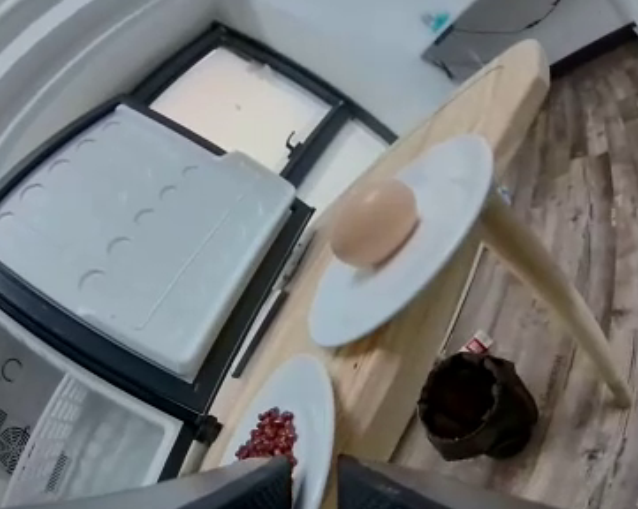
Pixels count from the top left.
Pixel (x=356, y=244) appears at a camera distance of 15.1 cm.
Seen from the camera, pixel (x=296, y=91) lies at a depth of 143.2 cm.
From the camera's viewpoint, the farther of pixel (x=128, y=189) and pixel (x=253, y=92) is pixel (x=253, y=92).
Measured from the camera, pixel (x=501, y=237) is 25.2 cm away.
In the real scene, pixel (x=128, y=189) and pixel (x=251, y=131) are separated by 103.1 cm, point to point.
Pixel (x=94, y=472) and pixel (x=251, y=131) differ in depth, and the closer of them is pixel (x=94, y=472).
